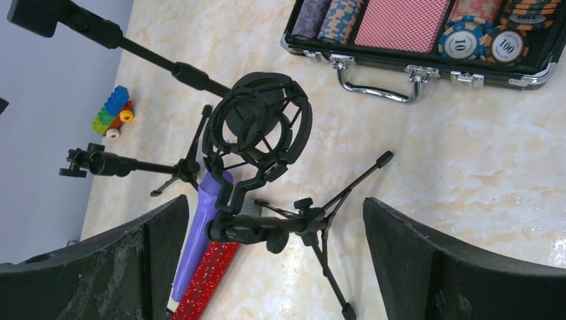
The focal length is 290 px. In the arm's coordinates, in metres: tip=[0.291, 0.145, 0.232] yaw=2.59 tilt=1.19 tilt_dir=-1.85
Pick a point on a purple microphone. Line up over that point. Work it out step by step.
Purple microphone: at (209, 187)
Going straight down, the gripper lands at: (385, 218)
Gap right in the image ≈ -0.223 m
Gap up in the image ≈ 0.047 m
Image right, in the arm's axes = (cos(yaw), sin(yaw)) = (cos(2.59), sin(2.59)) = (-0.852, 0.524)
Image up, in the arm's axes = (-sin(yaw), cos(yaw)) = (-0.524, -0.852)
Move = gap right × image right + gap up × image up = -0.223 × (-0.852, 0.524) + 0.047 × (-0.524, -0.852) = (0.165, -0.157) m
New position = tip + move = (0.291, 0.145) + (0.165, -0.157) = (0.456, -0.012) m
Length of the move = √(0.165² + (-0.157)²) = 0.228 m
Lined up before the move (within 0.02 m)? 0.228 ≥ 0.02, so no
